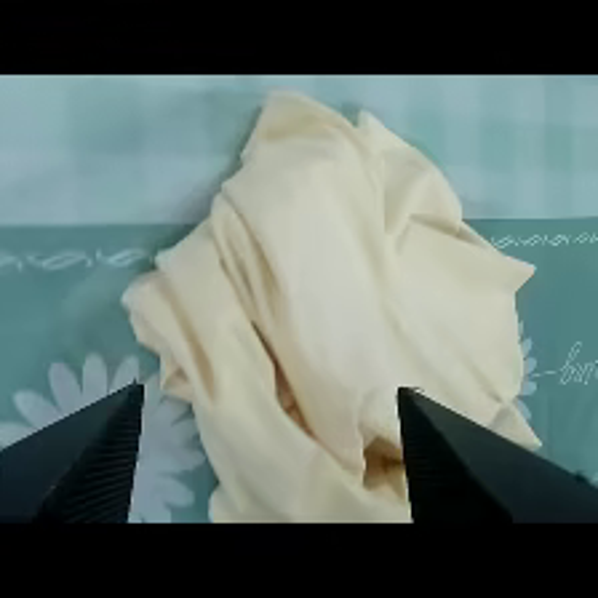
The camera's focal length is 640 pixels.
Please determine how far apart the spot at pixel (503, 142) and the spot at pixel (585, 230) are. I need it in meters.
0.129 m
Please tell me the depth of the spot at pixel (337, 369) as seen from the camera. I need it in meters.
0.341 m
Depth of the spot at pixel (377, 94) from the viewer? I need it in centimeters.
42.8 cm
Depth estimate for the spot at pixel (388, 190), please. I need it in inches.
15.4 in
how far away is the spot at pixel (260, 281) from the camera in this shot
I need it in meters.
0.326 m
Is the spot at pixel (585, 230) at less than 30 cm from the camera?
No
